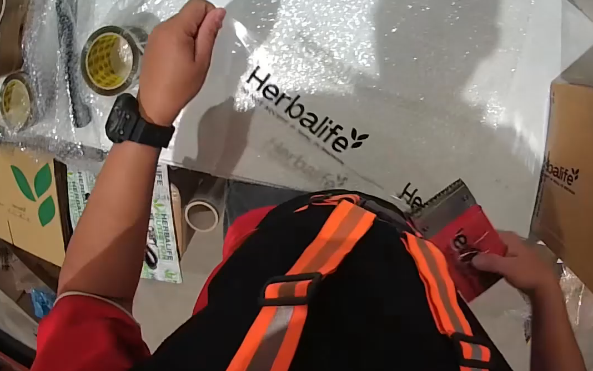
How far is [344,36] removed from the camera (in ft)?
1.47

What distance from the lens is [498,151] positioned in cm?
51.0

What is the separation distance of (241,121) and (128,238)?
0.26 m

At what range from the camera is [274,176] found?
21.18 inches

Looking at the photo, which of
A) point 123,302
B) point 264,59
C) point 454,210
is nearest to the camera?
point 123,302

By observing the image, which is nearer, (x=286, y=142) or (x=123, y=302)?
(x=123, y=302)

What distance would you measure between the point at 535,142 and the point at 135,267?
65.3 centimetres

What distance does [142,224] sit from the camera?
0.32 m

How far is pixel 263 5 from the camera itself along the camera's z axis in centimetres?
43.6

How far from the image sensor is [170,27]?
257 mm

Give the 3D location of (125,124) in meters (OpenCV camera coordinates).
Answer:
(-0.153, -0.054, 0.274)

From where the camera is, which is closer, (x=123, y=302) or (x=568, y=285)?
(x=123, y=302)

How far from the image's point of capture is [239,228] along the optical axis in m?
0.51

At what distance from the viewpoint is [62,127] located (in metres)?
0.46

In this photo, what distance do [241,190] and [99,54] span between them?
321mm

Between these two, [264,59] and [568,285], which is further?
[568,285]

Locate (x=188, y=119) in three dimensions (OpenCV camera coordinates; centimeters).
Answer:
(-17.0, -10.2, 51.0)

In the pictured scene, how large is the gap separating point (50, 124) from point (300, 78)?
1.408 ft

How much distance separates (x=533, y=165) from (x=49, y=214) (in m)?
1.17

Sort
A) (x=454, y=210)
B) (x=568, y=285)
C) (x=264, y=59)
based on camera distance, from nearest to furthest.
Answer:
(x=454, y=210) → (x=264, y=59) → (x=568, y=285)

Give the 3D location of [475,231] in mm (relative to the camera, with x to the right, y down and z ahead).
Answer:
(210, 54, 360)

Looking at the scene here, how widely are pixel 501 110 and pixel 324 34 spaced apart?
0.31m

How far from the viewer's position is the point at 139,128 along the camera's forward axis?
0.28 m
